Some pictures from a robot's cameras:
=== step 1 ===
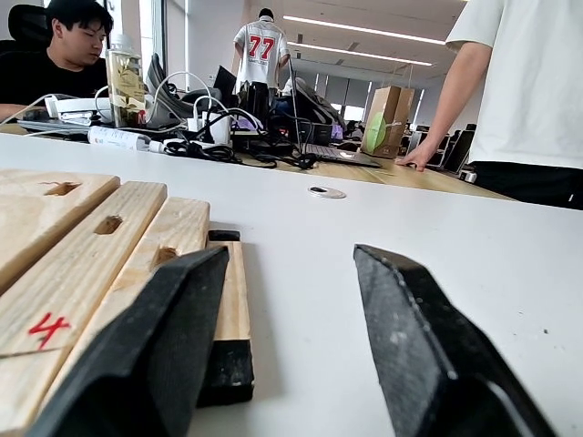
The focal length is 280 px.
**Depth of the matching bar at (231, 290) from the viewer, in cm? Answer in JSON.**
{"result_cm": 14.5}

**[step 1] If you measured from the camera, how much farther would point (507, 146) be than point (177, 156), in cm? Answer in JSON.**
{"result_cm": 24.0}

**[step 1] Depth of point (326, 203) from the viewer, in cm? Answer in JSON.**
{"result_cm": 36.4}

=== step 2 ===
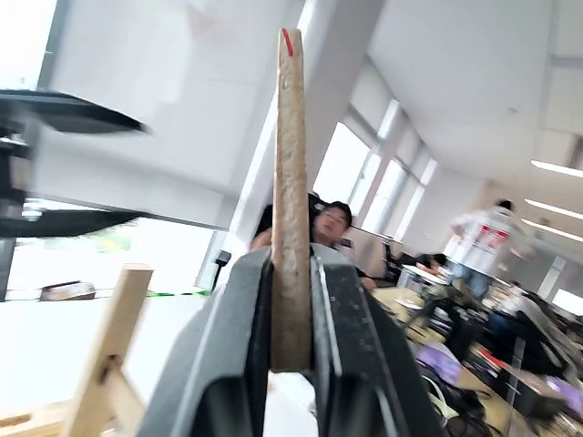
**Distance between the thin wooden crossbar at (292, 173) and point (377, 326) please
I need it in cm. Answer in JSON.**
{"result_cm": 5.6}

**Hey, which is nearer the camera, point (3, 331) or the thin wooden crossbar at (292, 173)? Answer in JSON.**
{"result": "thin wooden crossbar at (292, 173)"}

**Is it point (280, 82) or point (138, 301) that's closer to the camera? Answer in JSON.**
{"result": "point (280, 82)"}

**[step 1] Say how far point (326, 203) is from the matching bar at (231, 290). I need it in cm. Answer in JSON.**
{"result_cm": 24.3}

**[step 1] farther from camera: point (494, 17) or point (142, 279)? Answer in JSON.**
{"result": "point (494, 17)"}

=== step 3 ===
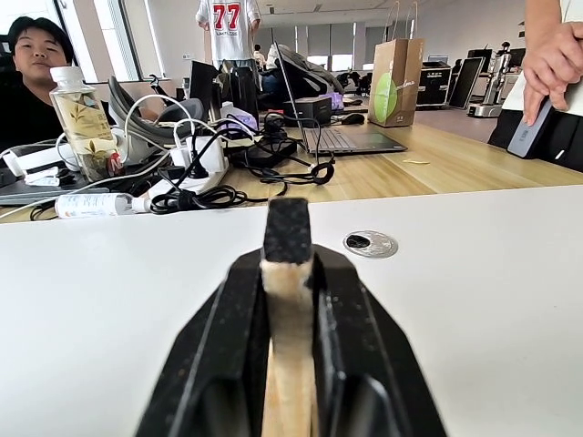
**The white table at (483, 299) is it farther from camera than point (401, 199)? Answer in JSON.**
{"result": false}

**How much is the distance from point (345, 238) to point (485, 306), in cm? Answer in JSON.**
{"result_cm": 15.0}

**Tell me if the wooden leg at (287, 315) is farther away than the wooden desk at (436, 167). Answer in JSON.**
{"result": false}

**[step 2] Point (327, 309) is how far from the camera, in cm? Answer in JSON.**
{"result_cm": 6.5}

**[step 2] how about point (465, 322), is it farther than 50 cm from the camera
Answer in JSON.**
{"result": true}

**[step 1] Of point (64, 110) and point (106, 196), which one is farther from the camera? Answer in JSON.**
{"result": "point (64, 110)"}

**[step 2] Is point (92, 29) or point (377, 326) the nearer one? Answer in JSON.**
{"result": "point (377, 326)"}

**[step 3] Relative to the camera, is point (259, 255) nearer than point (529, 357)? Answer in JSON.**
{"result": true}

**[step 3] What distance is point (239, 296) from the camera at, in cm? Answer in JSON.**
{"result_cm": 6.8}

